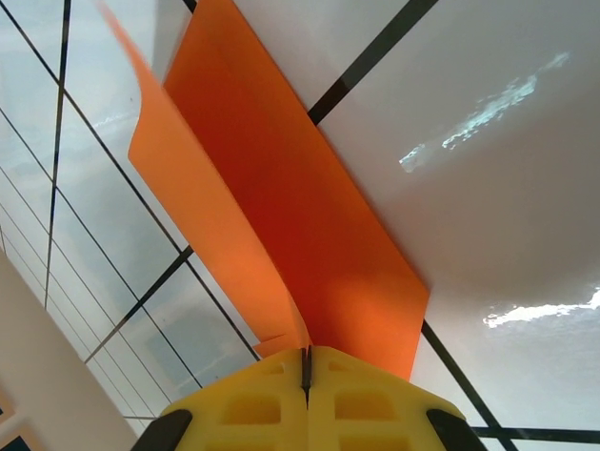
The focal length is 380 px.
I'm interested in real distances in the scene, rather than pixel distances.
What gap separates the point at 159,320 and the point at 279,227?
16.5cm

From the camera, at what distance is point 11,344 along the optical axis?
1.967 ft

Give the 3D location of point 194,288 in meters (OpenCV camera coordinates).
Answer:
(-0.053, 0.032, 0.188)

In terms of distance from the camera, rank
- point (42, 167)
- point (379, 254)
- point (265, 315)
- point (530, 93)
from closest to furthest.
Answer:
point (530, 93), point (379, 254), point (265, 315), point (42, 167)

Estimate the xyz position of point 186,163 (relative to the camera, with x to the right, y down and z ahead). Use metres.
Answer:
(-0.042, -0.023, 0.139)

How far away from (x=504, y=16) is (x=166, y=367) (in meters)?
0.30

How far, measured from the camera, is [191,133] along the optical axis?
0.13m

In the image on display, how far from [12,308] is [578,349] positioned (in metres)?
0.77

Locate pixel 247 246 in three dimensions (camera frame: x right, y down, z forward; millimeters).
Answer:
(-20, 8, 139)

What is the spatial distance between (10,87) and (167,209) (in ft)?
0.49

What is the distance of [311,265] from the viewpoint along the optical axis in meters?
0.12

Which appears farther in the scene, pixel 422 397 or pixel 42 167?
pixel 42 167

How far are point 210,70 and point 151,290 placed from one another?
0.16m

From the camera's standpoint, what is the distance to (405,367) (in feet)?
0.38

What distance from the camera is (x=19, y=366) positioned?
594 millimetres

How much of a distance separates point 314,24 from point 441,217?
0.05 meters

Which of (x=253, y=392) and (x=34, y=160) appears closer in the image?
(x=253, y=392)

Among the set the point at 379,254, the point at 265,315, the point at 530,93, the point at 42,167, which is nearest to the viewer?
the point at 530,93

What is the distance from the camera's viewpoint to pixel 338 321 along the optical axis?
0.400 ft

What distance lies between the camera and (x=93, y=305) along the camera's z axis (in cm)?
34.7

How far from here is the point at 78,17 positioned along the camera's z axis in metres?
0.14

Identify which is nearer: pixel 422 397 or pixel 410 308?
pixel 422 397

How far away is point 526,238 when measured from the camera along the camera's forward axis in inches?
3.01
